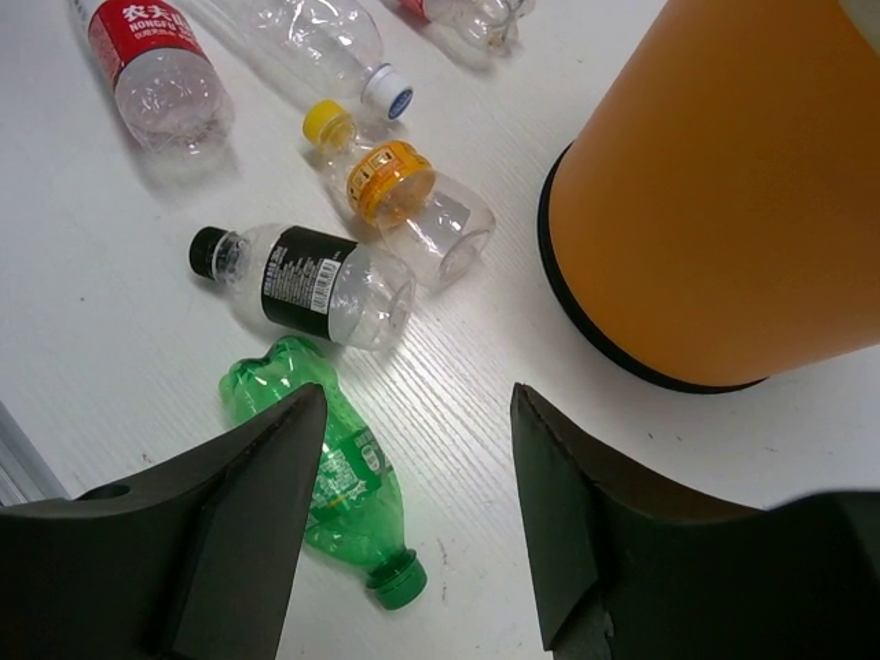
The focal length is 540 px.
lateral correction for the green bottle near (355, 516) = 0.038 m to the left
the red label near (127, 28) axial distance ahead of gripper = 0.259 m
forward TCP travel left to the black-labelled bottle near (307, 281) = 0.129 m
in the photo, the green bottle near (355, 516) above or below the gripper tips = below
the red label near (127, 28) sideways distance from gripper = 0.181 m to the left
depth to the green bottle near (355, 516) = 0.278 m
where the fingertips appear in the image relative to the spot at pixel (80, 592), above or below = above
